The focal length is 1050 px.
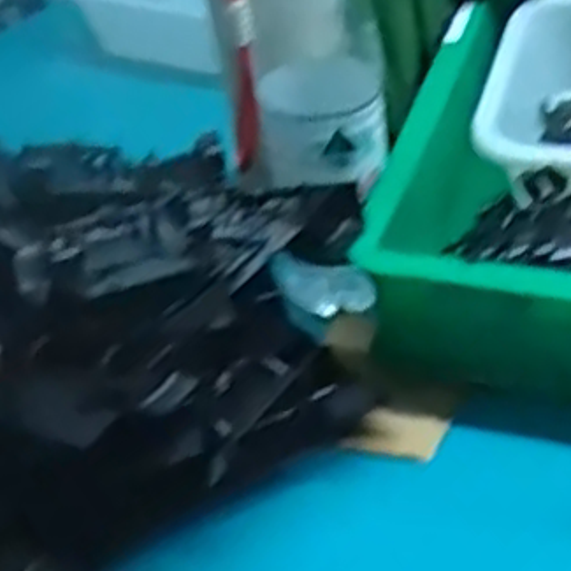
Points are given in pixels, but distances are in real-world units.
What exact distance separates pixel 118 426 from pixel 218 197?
9.71 inches

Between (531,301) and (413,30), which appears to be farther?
(413,30)

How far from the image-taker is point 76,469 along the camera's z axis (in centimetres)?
39.5

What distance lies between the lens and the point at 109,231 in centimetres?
47.3

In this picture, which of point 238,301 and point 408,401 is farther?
point 408,401

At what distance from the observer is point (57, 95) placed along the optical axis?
80.7cm

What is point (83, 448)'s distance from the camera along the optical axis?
1.284 feet

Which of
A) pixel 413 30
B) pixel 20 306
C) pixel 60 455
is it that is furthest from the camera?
pixel 413 30

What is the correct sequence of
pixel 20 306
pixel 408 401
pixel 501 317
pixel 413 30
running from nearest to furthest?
pixel 20 306, pixel 501 317, pixel 408 401, pixel 413 30

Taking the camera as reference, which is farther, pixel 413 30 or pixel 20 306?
pixel 413 30

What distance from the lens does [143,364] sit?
0.42m

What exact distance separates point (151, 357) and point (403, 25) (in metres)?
0.31

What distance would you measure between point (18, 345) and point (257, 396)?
103 millimetres

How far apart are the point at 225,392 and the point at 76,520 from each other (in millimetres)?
85

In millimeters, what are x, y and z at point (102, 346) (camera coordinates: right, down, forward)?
(-71, 24, 418)

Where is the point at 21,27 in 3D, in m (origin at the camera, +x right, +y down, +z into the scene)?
(-0.224, -0.220, 0.932)

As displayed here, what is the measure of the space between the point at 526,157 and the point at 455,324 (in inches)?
5.22

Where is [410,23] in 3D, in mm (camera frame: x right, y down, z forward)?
(76, -159, 642)

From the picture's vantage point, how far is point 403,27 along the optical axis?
25.14 inches

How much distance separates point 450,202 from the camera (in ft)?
2.01

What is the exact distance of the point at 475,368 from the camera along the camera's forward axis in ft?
1.71

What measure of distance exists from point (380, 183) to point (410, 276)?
7.2 cm

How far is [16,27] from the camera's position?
0.93m
